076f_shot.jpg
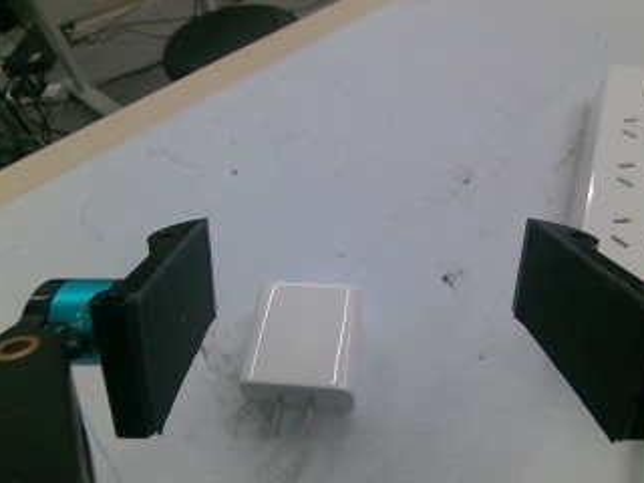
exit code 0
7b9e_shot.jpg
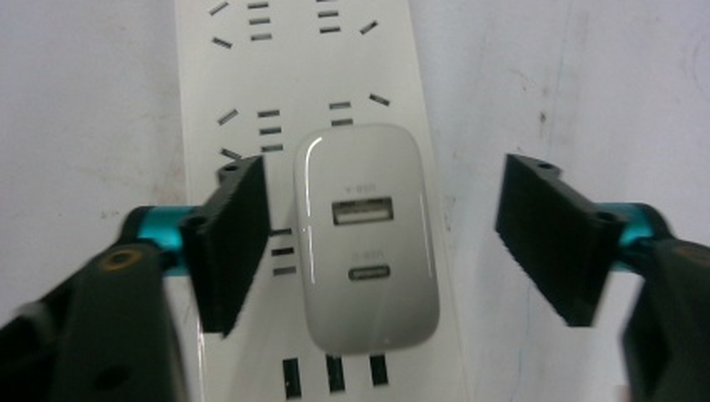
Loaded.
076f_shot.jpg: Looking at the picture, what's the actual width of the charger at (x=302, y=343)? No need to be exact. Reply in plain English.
Edge to edge, the charger at (x=302, y=343) spans 0.04 meters.
